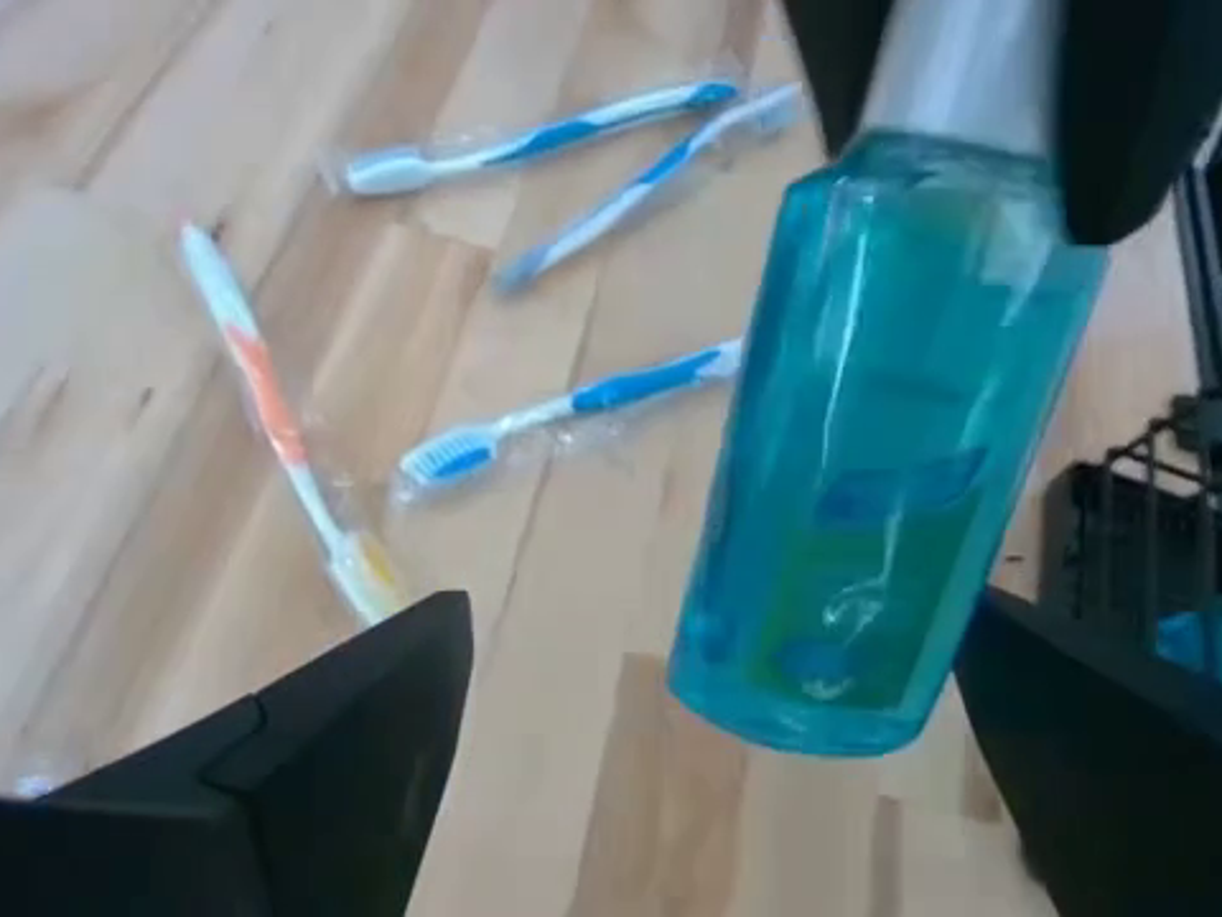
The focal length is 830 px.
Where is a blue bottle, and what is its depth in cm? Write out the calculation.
Pixel: (882, 459)
Endpoints: (751, 322), (1044, 419)
Size in pixels = √((1044 − 751)² + (419 − 322)²) = 309 px
Actual size ≈ 3.3 cm
Depth = focal length × actual size / size in pixels = 830 × 3.3 / 309 = 8.9 cm
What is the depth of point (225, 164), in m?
0.33
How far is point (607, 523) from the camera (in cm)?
29.1
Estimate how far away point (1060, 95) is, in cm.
6.9
